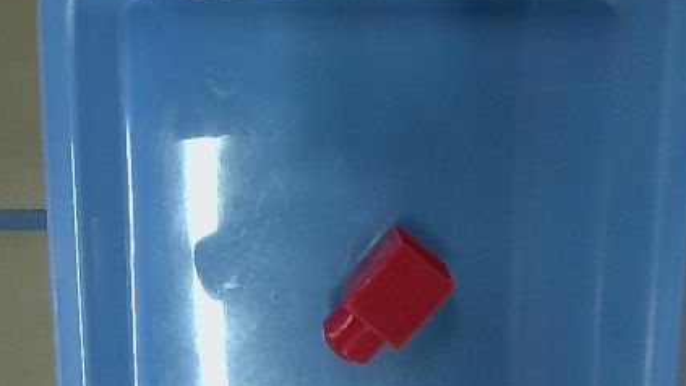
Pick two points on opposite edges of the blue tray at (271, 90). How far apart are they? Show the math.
True size ≈ 26.0 cm
Edges: (51, 233), (685, 233)
Size in pixels = 685 - 51 = 634 px
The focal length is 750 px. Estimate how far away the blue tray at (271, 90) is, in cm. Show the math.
Depth = focal length · true size / size in pixels = 750 · 26.0 / 634 = 30.8 cm
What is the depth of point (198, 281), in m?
0.339
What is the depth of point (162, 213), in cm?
33.4
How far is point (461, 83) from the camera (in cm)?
32.8
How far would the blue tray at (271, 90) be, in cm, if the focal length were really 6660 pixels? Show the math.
Depth = focal length · true size / size in pixels = 6660 · 26.0 / 634 = 273.1 cm
